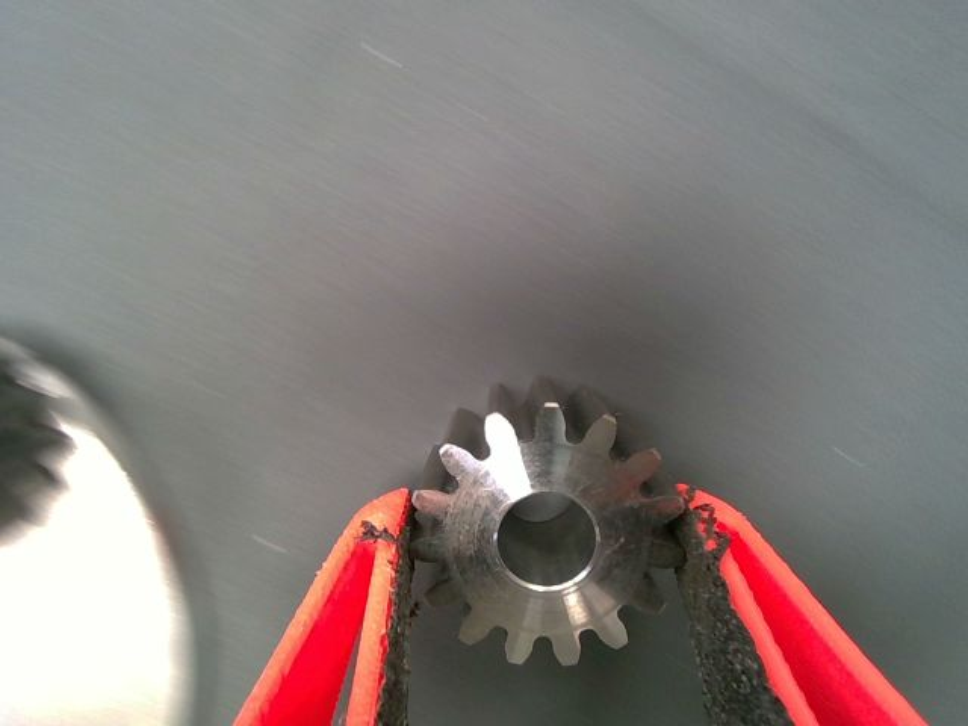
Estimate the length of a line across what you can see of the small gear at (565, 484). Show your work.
Actual span ≈ 3.7 cm
Opposite edges: (504, 629), (600, 405)
Span in pixels = √((600 − 504)² + (629 − 405)²) = 244 px
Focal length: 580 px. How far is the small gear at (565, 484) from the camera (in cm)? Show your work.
Depth = focal length × actual span ÷ span in pixels = 580 × 3.7 ÷ 244 = 8.8 cm
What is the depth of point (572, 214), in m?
0.108
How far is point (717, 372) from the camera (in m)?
0.114
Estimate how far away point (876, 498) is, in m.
0.118
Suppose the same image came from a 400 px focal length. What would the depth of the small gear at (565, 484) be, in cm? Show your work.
Depth = focal length × actual span ÷ span in pixels = 400 × 3.7 ÷ 244 = 6.1 cm
